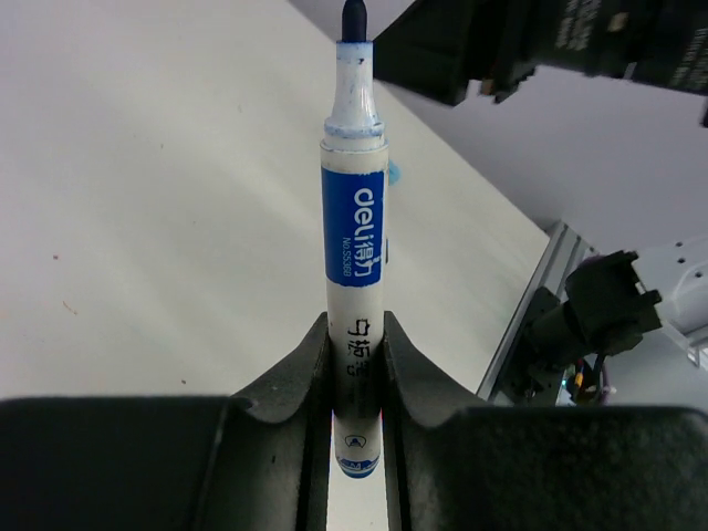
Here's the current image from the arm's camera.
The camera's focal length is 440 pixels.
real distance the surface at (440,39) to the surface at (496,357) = 0.360 m
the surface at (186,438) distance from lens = 0.033 m
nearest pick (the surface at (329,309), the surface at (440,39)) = The surface at (329,309)
